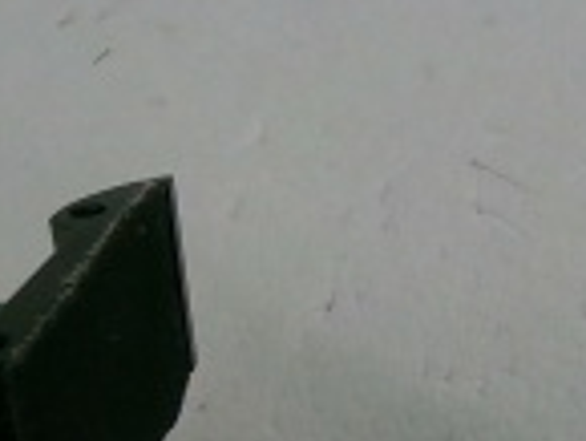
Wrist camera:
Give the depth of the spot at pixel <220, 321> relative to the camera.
~0.157 m

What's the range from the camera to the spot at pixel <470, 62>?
~0.191 m

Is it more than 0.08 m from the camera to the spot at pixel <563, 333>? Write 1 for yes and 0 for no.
1

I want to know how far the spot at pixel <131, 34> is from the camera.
~0.203 m

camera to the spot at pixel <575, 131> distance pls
~0.177 m

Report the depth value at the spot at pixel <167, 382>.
~0.106 m

